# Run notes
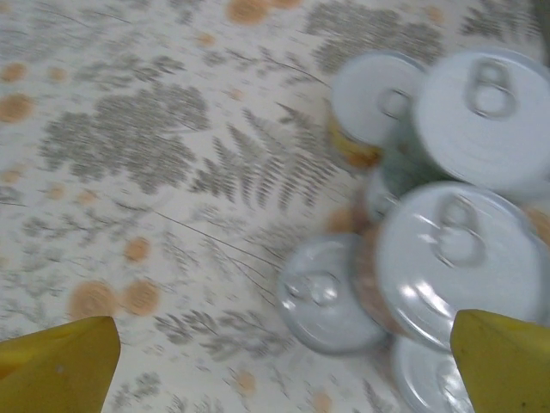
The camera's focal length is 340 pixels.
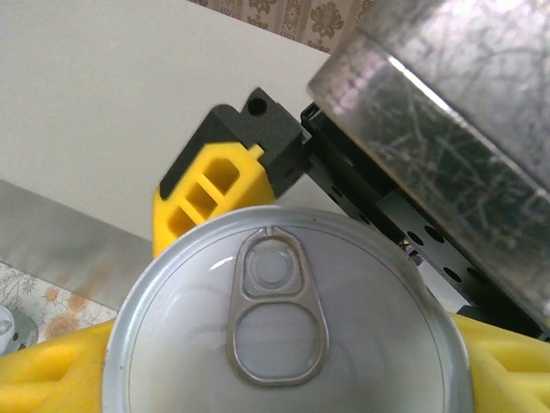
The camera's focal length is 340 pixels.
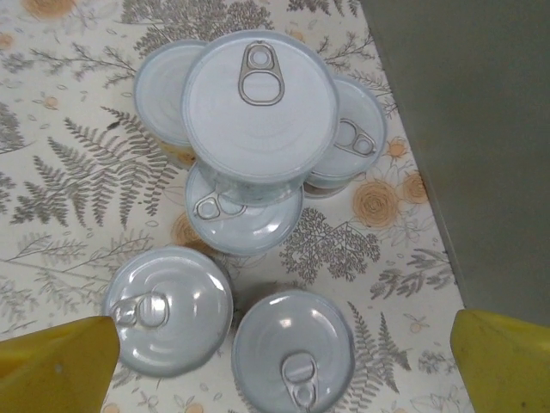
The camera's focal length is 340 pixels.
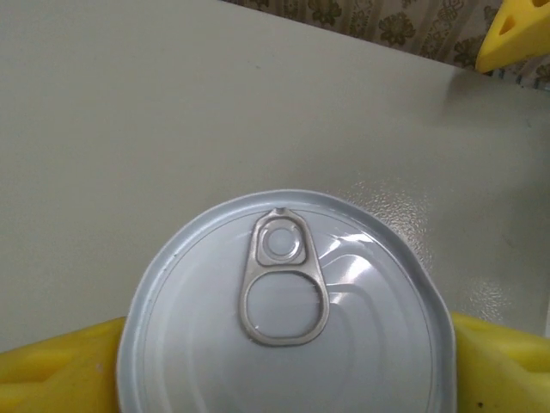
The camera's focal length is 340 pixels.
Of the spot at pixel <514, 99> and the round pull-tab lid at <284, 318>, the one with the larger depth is the spot at pixel <514, 99>.
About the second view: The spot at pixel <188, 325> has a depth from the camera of 6.9 cm.
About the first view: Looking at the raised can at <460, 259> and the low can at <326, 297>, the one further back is the low can.
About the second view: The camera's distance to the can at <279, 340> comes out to 6.7 cm.
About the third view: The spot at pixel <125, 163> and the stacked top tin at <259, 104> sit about 15.9 cm from each other.
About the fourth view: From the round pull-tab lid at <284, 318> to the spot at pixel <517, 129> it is 15.5 cm.
